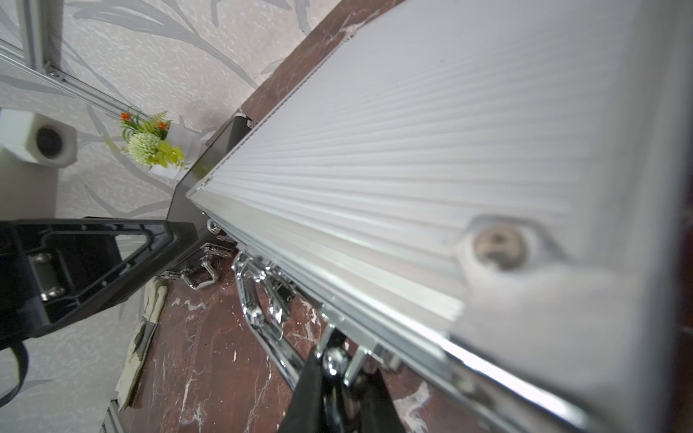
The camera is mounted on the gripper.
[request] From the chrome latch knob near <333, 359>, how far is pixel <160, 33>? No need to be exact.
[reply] 73cm
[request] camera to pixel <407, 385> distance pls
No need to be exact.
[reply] 16cm
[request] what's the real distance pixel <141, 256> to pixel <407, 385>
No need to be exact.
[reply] 20cm
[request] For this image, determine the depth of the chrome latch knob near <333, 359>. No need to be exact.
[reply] 8cm
